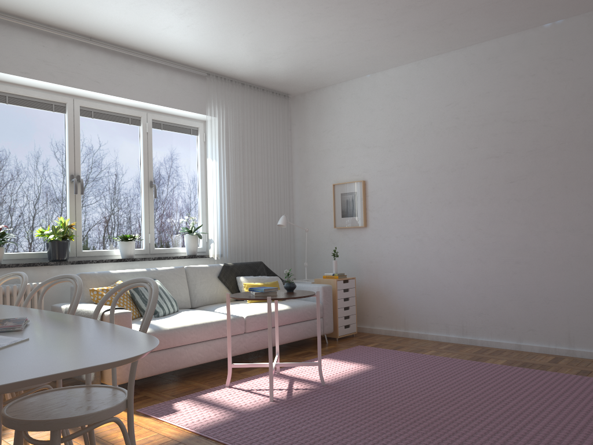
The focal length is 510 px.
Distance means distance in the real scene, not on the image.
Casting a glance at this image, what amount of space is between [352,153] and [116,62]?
2.68 meters

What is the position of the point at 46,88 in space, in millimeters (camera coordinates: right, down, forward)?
(-2195, -1248, 4500)

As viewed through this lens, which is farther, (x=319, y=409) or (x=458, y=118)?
(x=458, y=118)

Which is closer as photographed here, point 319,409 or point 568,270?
point 319,409

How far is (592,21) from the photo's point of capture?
4.30m

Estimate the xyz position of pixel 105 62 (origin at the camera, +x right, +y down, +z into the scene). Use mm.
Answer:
(-1754, -1554, 4720)

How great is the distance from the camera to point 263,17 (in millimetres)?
4239

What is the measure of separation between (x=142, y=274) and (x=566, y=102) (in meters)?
3.98

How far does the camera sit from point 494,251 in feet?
15.9

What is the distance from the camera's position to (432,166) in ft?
17.3

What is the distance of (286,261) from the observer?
6.33 metres

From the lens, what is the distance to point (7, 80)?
13.9 feet

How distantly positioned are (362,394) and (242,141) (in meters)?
3.35

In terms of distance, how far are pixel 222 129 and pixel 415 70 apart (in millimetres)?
2158

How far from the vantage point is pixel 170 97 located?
17.2ft

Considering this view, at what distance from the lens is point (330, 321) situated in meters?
5.23

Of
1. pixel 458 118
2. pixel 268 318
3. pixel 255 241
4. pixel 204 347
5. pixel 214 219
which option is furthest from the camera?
pixel 255 241

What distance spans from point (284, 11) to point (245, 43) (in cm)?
74

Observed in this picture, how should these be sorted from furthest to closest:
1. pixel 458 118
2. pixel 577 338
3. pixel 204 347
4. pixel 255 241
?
pixel 255 241
pixel 458 118
pixel 577 338
pixel 204 347

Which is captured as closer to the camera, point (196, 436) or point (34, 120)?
point (196, 436)

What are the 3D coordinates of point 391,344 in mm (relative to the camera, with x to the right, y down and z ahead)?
(950, 1126, 5120)

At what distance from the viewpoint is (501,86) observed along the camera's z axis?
4804 mm

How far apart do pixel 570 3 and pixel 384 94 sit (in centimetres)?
198
